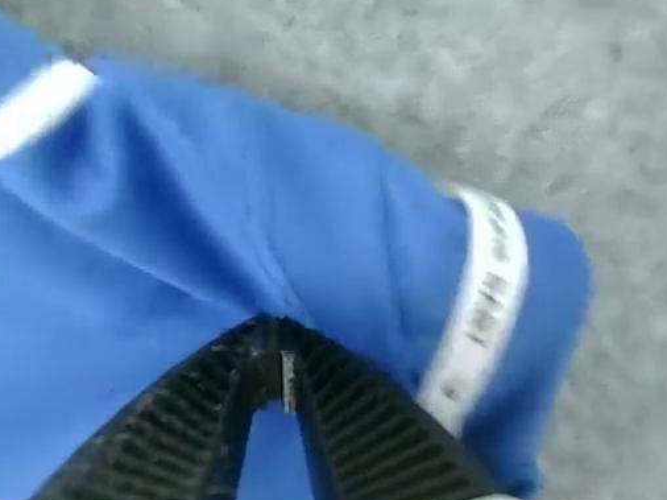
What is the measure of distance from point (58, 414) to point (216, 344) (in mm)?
47

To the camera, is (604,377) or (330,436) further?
(604,377)

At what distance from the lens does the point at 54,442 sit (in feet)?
0.45

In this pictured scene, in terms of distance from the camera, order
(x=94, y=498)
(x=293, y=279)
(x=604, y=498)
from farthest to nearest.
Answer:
(x=604, y=498) → (x=293, y=279) → (x=94, y=498)

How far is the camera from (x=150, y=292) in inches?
5.54

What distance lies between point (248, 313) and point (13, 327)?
0.178 feet

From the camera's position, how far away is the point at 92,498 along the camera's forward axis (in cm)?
8.4

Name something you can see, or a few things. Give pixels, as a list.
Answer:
- narrow white tape (473, 294)

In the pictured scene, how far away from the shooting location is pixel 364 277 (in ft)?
0.44

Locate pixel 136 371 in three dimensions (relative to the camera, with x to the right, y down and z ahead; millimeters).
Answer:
(-46, 29, 140)

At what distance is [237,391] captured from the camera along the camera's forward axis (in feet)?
0.37

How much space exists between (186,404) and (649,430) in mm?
130

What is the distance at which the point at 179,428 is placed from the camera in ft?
0.32

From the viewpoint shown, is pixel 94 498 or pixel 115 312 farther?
pixel 115 312

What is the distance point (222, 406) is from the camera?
0.340ft

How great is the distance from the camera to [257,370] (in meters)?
0.12

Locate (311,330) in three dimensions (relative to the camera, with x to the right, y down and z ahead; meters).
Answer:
(-0.005, 0.018, 0.130)

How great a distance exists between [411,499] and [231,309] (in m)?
0.07
